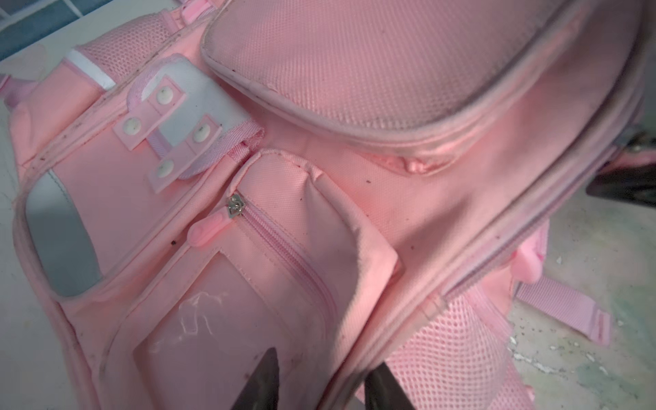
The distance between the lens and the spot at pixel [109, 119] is seven inches.
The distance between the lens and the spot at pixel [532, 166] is three inches.
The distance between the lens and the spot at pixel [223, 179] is six inches.
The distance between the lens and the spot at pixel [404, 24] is four inches.
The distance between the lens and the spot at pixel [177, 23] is eight inches.
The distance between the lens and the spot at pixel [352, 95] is four inches.
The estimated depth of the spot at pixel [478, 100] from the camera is three inches.
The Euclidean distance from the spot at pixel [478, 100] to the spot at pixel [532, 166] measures one inch.
